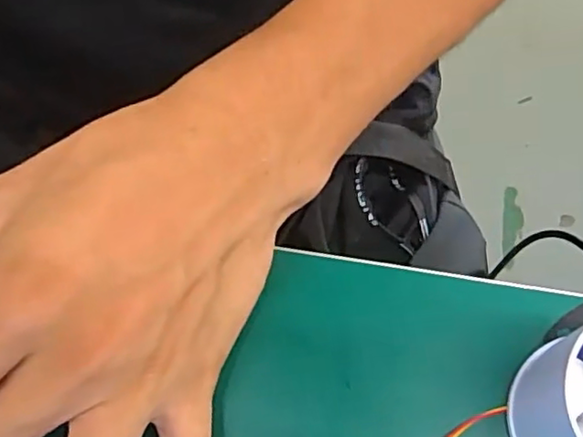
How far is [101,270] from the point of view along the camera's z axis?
0.171 metres

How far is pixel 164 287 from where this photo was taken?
0.181m

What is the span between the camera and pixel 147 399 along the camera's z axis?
0.581 ft

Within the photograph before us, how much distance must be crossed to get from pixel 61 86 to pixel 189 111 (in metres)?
0.150

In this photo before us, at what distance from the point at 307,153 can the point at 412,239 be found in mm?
189

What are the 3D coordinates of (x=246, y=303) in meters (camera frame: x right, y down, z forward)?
(-0.015, 0.030, 0.207)

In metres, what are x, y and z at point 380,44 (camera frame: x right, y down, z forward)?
(0.032, -0.059, 0.224)

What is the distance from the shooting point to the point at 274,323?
0.215 m

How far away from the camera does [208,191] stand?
0.192m

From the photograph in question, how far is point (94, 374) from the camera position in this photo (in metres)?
0.167

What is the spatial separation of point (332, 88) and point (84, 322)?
0.360 feet

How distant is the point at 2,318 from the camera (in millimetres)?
157

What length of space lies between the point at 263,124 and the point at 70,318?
8.4 centimetres

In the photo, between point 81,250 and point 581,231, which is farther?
point 581,231

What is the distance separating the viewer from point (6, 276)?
0.527 ft

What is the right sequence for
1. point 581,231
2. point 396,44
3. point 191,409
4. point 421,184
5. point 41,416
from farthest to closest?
point 581,231
point 421,184
point 396,44
point 191,409
point 41,416

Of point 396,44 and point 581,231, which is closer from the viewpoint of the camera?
point 396,44

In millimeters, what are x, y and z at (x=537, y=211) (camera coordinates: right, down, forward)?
(412, -10, 995)

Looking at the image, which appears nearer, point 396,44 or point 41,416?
point 41,416

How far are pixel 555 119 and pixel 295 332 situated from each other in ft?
3.176

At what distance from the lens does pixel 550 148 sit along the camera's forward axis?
1017mm

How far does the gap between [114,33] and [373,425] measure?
7.67 inches

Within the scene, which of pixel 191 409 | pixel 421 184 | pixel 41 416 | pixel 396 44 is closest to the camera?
pixel 41 416
